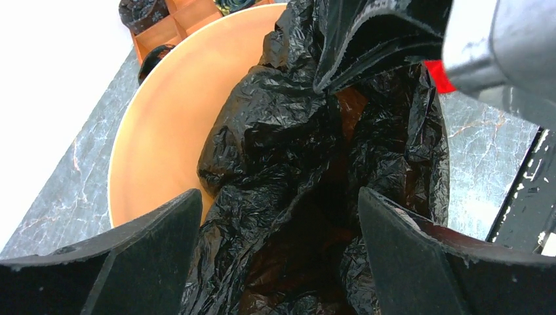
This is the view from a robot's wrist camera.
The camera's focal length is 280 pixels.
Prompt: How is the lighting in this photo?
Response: Bright, with shiny highlights on the plastic.

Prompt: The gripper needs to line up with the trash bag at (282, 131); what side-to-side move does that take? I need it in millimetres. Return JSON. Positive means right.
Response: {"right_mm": 2}

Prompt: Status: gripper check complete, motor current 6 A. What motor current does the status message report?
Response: 6 A

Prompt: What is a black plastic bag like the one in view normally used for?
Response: It is normally used for holding and throwing away rubbish.

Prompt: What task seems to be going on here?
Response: A black plastic bag is being handled, perhaps to open it or fit it.

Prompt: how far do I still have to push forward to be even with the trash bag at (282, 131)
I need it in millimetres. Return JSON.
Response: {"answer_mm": 58}

